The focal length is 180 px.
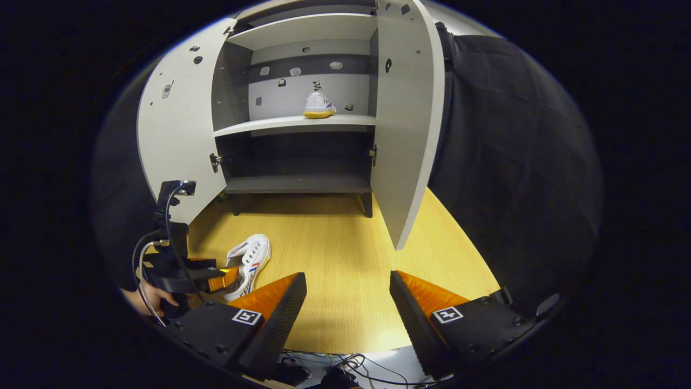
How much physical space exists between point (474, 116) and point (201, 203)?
1.241 meters

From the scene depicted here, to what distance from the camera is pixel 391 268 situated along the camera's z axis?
1.304 feet

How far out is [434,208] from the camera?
0.635 meters

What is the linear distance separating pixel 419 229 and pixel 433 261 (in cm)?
14.7

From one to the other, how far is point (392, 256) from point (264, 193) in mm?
570

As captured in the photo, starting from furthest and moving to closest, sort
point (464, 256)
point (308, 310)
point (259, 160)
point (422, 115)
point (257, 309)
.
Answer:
point (259, 160) → point (464, 256) → point (308, 310) → point (422, 115) → point (257, 309)

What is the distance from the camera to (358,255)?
1.425 feet

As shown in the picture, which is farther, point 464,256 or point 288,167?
point 288,167

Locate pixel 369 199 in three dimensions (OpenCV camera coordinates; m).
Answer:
(0.074, 0.002, 0.531)

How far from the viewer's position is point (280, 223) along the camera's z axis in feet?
1.743

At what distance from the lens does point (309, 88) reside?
1.777 ft

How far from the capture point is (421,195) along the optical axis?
0.225 meters

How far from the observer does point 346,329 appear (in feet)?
0.824

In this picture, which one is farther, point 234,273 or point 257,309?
point 234,273

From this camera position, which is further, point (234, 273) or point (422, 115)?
point (234, 273)

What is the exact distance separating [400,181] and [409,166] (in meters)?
0.042

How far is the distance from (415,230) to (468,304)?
49.2 centimetres

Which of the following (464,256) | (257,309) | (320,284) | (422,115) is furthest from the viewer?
(464,256)

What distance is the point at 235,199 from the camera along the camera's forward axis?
0.525 m

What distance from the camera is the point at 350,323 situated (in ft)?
0.864

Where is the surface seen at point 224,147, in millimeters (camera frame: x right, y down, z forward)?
(-393, -188, 433)

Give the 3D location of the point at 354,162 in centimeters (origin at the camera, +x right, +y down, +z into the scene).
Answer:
(3.3, -15.5, 65.2)

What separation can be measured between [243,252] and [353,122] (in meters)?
0.428
